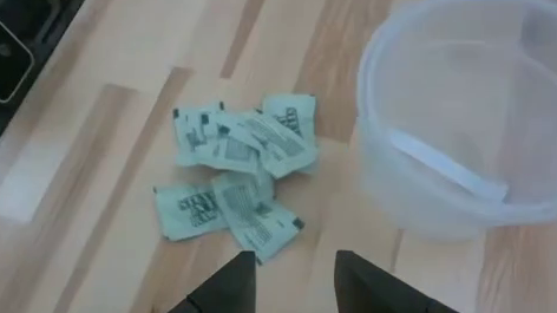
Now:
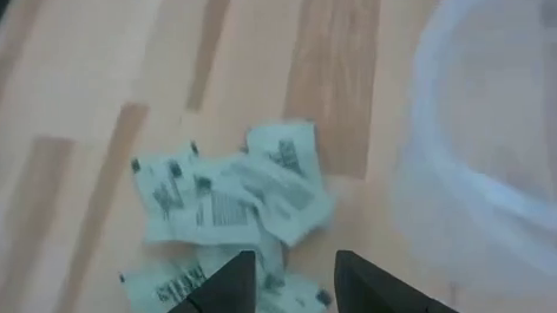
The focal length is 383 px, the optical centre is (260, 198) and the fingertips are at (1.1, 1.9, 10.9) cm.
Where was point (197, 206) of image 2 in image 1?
[216, 144]
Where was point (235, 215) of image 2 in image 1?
[242, 153]
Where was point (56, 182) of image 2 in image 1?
[115, 118]
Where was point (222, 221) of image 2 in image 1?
[232, 156]
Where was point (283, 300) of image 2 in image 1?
[268, 221]
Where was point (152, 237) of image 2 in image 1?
[181, 163]
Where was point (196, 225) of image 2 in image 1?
[213, 156]
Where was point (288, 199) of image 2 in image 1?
[283, 147]
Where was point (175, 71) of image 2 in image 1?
[216, 46]
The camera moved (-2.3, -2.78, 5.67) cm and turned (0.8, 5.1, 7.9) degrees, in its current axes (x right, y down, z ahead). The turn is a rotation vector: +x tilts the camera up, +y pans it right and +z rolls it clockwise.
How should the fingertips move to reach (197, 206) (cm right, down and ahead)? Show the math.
In image 1: (216, 144)
Lens distortion: small
Corrected for the turn = (216, 144) rotated by (-0.8, -5.1, -7.9) degrees = (174, 158)
Shift in y = 158 − 206 = -48 px
Pixels from centre = 158 − 198 = -40 px
Depth = (focal length × move down − pixels from centre × move ahead) / shift = (383 × (-2.78) − (-40) × 5.67) / (-48) = (-1064.74 − (-226.8)) / (-48) = -837.94 / (-48) = 17.5 cm
Right of the camera = (x − centre x) × depth / focal length = (197 − 260) × 17.5 / 383 = -2.9 cm
Down from the camera = (y − centre y) × depth / focal length = (206 − 198) × 17.5 / 383 = 0.4 cm
Offset = (right, down, depth) − fingertips = (-2.9, 0.4, 17.5) − (1.1, 1.9, 10.9) = (-4.0, -1.5, 6.6) cm
Between the fingers? no
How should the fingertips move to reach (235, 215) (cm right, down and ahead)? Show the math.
In image 1: (242, 153)
Lens distortion: small
Corrected for the turn = (242, 153) rotated by (-0.8, -5.1, -7.9) degrees = (202, 163)
Shift in y = 163 − 215 = -52 px
Pixels from centre = 163 − 198 = -35 px
Depth = (focal length × move down − pixels from centre × move ahead) / shift = (383 × (-2.78) − (-35) × 5.67) / (-52) = (-1064.74 − (-198.45)) / (-52) = -866.29 / (-52) = 16.7 cm
Right of the camera = (x − centre x) × depth / focal length = (235 − 260) × 16.7 / 383 = -1.1 cm
Down from the camera = (y − centre y) × depth / focal length = (215 − 198) × 16.7 / 383 = 0.7 cm
Offset = (right, down, depth) − fingertips = (-1.1, 0.7, 16.7) − (1.1, 1.9, 10.9) = (-2.2, -1.2, 5.8) cm
Between the fingers? no
